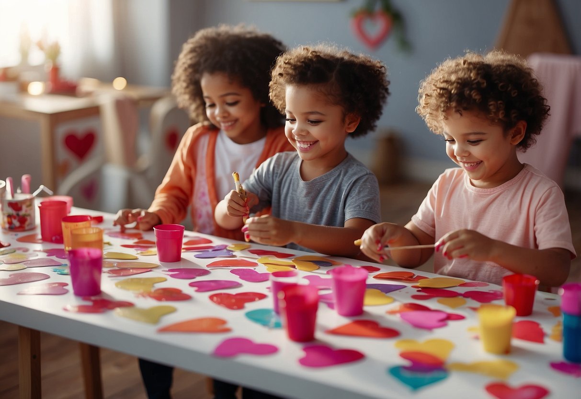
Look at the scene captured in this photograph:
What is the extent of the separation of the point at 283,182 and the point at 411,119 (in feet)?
10.8

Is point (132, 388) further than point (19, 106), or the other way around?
point (19, 106)

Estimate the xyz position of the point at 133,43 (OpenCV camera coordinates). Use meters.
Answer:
(-1.21, -1.20, 5.00)

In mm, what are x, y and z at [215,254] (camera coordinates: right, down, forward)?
(-165, 120, 1422)

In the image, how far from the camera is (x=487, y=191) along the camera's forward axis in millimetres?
1451

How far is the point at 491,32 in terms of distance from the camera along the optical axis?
4.34 metres

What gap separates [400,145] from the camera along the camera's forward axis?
16.0 feet

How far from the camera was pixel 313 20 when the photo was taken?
4.96 m

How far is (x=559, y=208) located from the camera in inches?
53.4

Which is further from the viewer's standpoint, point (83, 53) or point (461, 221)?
point (83, 53)

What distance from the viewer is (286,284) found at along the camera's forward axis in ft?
3.50

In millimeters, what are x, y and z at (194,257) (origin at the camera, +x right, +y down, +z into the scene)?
(-206, 125, 1396)

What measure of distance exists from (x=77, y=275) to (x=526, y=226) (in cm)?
93

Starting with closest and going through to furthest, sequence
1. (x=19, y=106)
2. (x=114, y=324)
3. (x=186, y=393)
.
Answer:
(x=114, y=324)
(x=186, y=393)
(x=19, y=106)

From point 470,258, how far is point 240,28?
113cm

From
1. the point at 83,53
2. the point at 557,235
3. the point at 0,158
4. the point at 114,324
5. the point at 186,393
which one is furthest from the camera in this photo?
the point at 83,53

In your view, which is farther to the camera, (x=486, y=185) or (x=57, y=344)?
(x=57, y=344)

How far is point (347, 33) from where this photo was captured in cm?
484

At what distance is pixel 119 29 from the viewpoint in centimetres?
497

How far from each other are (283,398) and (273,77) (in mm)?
782

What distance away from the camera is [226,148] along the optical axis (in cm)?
192

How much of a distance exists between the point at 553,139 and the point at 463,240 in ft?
9.17

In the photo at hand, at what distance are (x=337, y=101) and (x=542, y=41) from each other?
3084 mm
